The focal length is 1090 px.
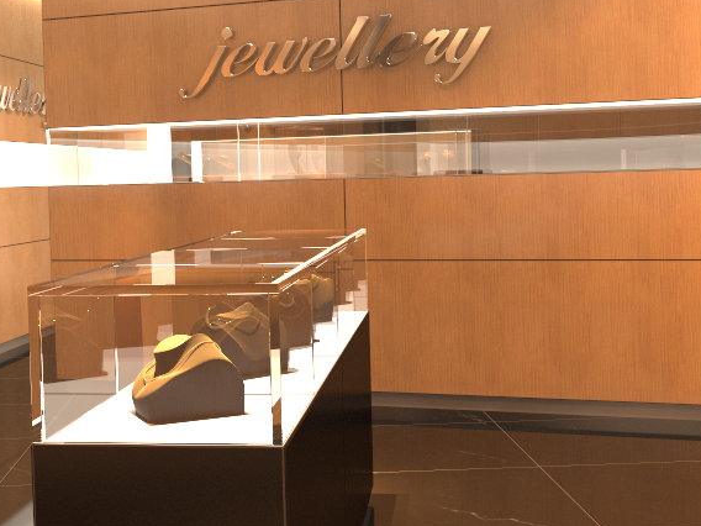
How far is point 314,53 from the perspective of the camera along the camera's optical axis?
6.84 meters

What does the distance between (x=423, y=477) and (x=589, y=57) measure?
268cm

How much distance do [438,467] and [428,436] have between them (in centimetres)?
65

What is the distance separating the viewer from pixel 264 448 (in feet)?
8.24

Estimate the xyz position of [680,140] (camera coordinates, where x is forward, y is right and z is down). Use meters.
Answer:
(6.34, 1.88, -0.70)

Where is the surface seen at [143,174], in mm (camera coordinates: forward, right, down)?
(7283, -1391, -594)

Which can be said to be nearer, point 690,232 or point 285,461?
point 285,461

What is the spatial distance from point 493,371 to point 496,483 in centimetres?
155

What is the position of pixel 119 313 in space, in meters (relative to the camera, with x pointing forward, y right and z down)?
(2.52, -0.54, 0.12)

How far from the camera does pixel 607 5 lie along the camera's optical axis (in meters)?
6.37

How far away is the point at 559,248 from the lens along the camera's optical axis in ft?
21.5

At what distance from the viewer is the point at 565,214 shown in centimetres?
654

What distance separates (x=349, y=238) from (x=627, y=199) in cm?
277

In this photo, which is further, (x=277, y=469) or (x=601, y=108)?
(x=601, y=108)

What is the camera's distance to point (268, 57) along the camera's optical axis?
273 inches

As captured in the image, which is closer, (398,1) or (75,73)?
(398,1)

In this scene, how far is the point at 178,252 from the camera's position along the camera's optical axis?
11.9 ft

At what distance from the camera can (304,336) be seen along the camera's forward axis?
2893mm

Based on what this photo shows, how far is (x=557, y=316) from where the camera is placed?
260 inches

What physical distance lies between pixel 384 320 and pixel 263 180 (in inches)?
46.8

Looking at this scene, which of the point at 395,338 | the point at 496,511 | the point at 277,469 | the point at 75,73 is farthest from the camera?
the point at 75,73

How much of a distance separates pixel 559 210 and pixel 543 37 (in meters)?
1.02

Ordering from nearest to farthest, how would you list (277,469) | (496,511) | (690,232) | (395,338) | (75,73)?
(277,469) → (496,511) → (690,232) → (395,338) → (75,73)
